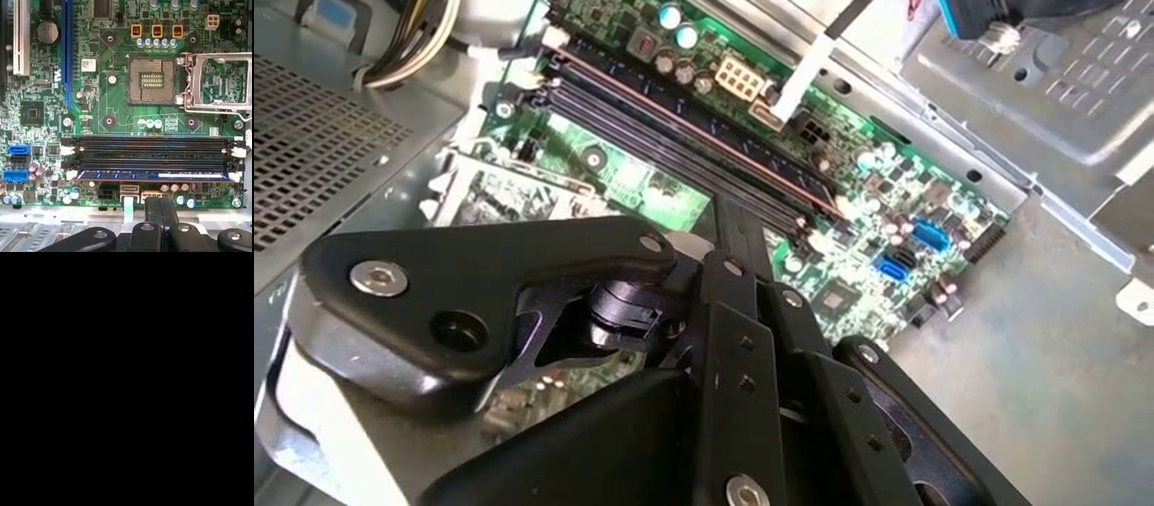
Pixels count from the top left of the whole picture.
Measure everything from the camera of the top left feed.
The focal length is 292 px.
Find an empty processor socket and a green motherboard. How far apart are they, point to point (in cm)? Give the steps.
Empty processor socket: pixel (149, 78), depth ~ 26.7 cm
Green motherboard: pixel (116, 47), depth ~ 26.8 cm
Difference in the image plane ~ 4.2 cm
Depth difference = 26.8 - 26.7 = 0.1 cm
Total distance = sqrt(difference in the image plane**2 + depth difference**2) = sqrt(4.2**2 + 0.1**2) = 4.2 cm
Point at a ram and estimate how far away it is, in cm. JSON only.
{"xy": [152, 175], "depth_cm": 25.0}
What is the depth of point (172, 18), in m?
0.27
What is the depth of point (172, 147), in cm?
26.5
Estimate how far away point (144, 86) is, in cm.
26.7
